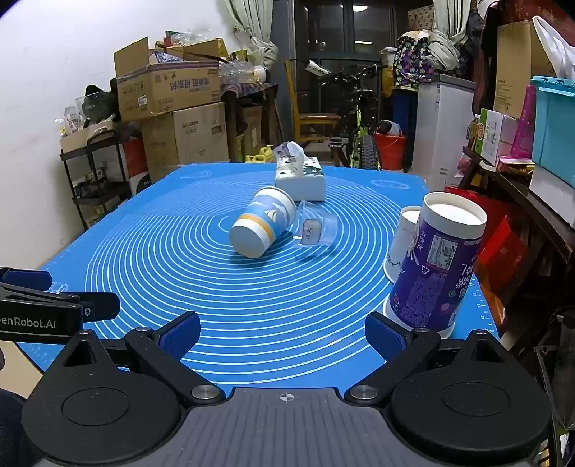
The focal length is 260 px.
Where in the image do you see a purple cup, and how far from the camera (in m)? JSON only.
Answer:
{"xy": [436, 268], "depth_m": 0.177}

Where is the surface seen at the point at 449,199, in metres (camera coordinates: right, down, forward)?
(0.134, -0.044, 0.188)

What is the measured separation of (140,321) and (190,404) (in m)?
0.239

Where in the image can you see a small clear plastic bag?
(314,230)

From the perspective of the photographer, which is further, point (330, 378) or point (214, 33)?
point (214, 33)

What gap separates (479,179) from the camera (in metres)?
0.994

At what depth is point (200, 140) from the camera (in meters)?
1.130

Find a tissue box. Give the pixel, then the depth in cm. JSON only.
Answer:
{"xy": [303, 180], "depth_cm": 44.9}

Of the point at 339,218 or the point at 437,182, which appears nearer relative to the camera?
the point at 339,218

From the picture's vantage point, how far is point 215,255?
0.346m

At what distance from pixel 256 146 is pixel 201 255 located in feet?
5.086

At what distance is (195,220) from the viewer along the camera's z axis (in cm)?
42.7

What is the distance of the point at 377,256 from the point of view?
1.083 ft

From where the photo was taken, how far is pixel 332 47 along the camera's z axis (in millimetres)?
2307

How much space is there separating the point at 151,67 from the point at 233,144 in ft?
2.243

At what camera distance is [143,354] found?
0.068 metres

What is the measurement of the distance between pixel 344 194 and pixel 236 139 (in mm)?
1113

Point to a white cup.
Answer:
[403,241]

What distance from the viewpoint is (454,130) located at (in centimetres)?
108.7

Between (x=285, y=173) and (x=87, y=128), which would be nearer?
(x=285, y=173)

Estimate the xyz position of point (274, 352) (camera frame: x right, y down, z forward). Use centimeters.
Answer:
(-1.0, 8.5, 22.0)
